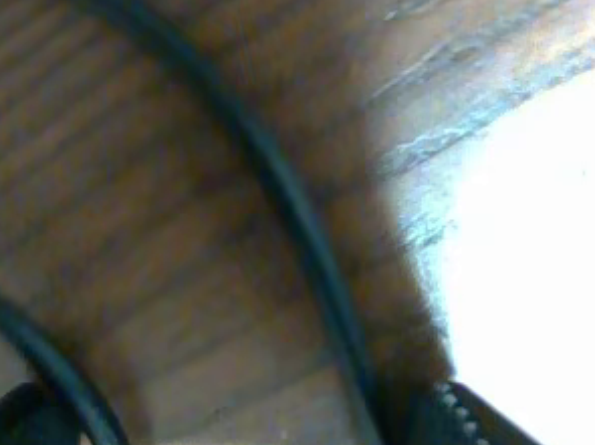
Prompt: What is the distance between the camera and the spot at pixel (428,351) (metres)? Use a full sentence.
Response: In camera coordinates, the spot at pixel (428,351) has a depth of 0.095 metres.

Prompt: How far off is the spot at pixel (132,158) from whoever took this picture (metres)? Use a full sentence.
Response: The distance from the camera to the spot at pixel (132,158) comes out to 0.082 metres.

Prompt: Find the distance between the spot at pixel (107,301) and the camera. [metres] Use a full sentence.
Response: In this image, the depth of the spot at pixel (107,301) is roughly 0.089 metres.

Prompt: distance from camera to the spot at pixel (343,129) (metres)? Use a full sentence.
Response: The camera sees the spot at pixel (343,129) at a depth of 0.083 metres.

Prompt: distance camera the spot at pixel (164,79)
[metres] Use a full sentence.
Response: The z-distance from the camera to the spot at pixel (164,79) is 0.079 metres.

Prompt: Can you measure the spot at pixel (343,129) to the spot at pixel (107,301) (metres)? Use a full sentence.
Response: The spot at pixel (343,129) and the spot at pixel (107,301) sit about 0.039 metres from each other.

